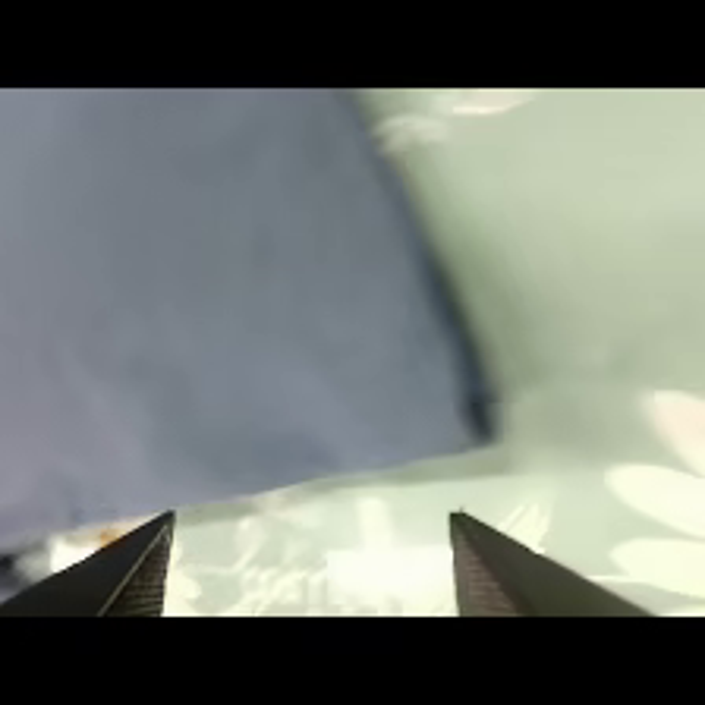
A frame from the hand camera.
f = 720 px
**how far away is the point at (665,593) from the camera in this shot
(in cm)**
about 18.4 cm

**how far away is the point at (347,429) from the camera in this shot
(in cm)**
about 23.2 cm

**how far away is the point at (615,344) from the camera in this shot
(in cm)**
about 16.3 cm

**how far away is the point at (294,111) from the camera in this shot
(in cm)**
about 19.2 cm

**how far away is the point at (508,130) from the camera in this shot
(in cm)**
about 15.8 cm

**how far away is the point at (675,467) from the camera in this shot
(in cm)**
about 16.7 cm

